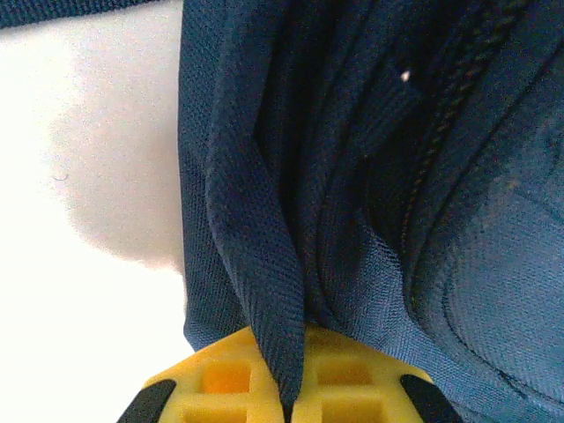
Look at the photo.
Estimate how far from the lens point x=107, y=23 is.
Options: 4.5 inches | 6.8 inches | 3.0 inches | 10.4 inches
3.0 inches
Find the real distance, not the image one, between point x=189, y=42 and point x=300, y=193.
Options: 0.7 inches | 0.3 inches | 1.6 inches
1.6 inches
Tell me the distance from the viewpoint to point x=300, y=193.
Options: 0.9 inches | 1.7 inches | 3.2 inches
3.2 inches
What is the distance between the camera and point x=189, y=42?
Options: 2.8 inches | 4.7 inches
2.8 inches
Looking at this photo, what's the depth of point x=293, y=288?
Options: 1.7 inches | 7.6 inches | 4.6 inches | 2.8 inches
2.8 inches
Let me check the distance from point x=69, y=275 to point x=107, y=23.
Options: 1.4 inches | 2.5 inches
2.5 inches
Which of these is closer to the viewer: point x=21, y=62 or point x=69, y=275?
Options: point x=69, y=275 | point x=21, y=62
point x=21, y=62
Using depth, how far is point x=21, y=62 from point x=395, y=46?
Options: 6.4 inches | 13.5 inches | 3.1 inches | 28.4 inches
3.1 inches
